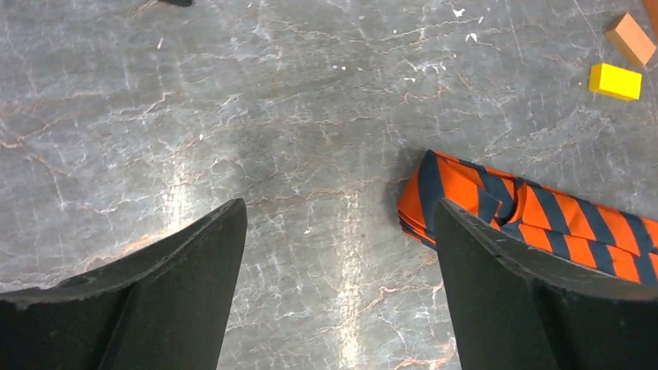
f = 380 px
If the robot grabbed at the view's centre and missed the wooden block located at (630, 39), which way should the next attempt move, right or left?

Right.

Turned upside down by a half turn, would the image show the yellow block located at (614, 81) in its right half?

No.

